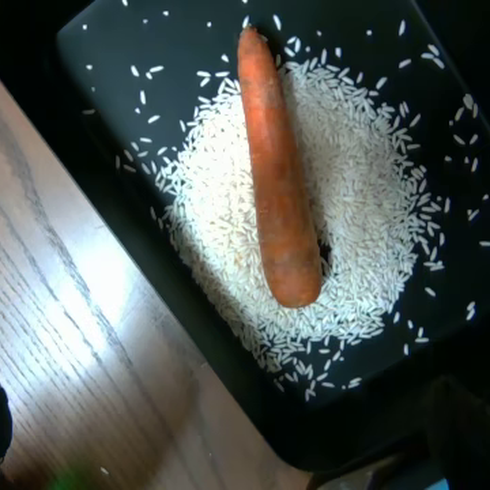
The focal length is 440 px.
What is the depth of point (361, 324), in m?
0.24
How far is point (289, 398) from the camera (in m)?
0.25
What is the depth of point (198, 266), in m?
0.24
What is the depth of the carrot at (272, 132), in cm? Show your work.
Actual size ≈ 12.7 cm
Opposite edges: (259, 35), (297, 306)
Apparent size = √((297 − 259)² + (306 − 35)²) = 274 px
Depth = focal length × actual size / apparent size = 440 × 12.7 / 274 = 20.4 cm
